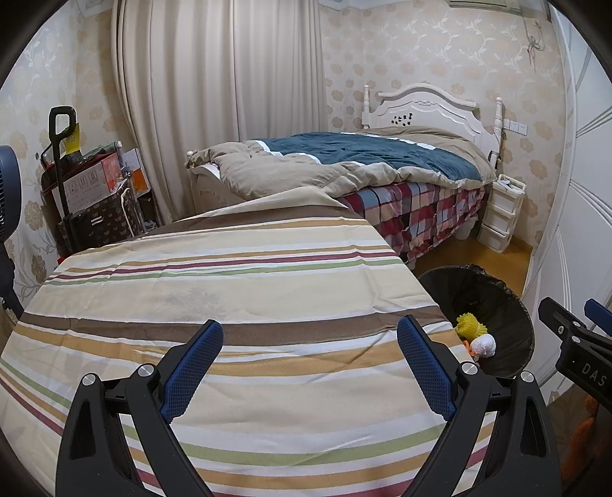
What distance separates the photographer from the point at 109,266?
0.343 m

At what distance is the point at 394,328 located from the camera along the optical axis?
0.230 metres

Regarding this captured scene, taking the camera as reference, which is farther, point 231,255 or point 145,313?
point 231,255

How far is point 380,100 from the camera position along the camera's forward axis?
214.4 cm

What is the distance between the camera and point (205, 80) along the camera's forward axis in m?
1.414

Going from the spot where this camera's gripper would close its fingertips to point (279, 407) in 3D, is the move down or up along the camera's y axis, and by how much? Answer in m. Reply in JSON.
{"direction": "down", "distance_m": 0.092}

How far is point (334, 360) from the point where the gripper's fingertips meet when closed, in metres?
0.102

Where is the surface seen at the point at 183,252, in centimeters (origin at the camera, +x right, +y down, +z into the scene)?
(-21.9, -0.8, 37.6)

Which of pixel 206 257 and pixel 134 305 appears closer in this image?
pixel 134 305

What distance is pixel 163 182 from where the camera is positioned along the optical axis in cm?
163.6

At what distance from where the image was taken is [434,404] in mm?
64

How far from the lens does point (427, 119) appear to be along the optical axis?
1782 mm

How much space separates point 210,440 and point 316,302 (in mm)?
189

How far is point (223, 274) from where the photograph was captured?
32.2cm

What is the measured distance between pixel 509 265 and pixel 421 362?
191.5 cm

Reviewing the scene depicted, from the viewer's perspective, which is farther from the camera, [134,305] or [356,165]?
[356,165]

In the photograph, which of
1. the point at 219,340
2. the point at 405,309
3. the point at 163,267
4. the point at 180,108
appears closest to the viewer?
the point at 219,340

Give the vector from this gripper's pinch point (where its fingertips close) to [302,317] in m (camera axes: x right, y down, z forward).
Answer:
(-0.005, 0.032, 0.122)

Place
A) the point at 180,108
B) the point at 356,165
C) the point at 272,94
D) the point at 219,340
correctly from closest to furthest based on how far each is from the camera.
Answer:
the point at 219,340
the point at 356,165
the point at 180,108
the point at 272,94

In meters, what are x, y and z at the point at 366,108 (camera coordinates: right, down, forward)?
(0.690, -1.738, 2.294)

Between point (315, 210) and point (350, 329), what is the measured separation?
0.919 ft

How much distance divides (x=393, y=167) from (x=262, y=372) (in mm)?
750

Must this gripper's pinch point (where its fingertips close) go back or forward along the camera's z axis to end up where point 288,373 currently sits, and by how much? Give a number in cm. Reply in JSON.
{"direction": "forward", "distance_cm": 6.6}

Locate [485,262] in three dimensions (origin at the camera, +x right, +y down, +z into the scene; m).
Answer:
(1.279, 0.041, 1.336)

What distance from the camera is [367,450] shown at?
0.131 meters

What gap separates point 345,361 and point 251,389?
91 mm

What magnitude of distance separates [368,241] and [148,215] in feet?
6.180
